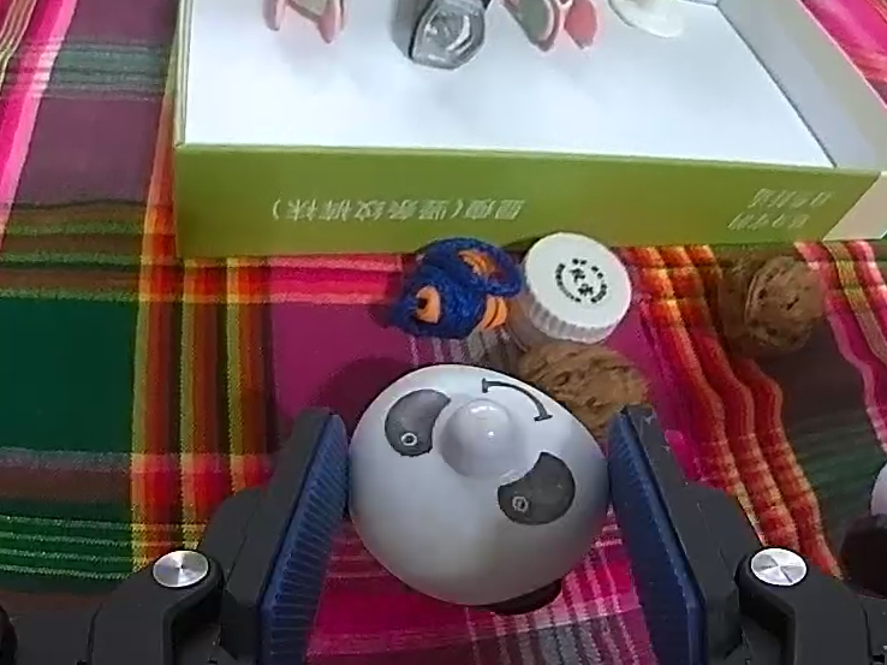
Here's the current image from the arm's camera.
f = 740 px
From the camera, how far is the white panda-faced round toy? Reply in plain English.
Judging by eye, the white panda-faced round toy is 108 mm from the camera.
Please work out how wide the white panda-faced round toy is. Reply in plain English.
The white panda-faced round toy is approximately 42 mm in width.
